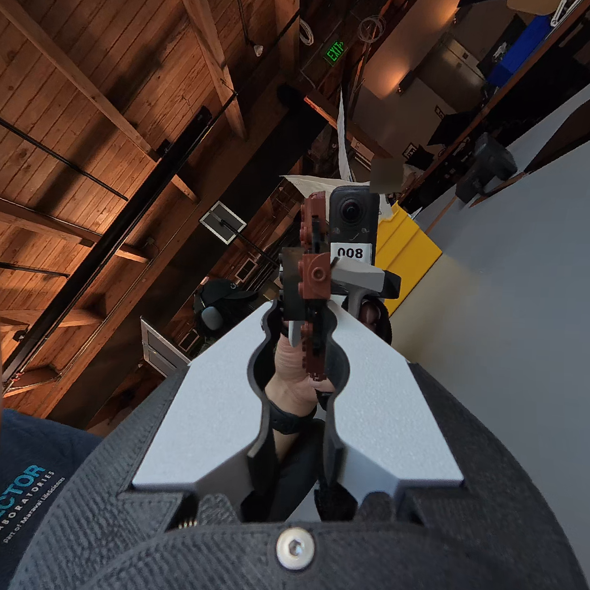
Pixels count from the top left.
Depth comparison of the surface at [207, 298] and the surface at [79, 121]: the farther is the surface at [79, 121].
The depth of the surface at [150, 214] is 5.02m.
The surface at [67, 494] lies at roughly 0.06m from the camera.
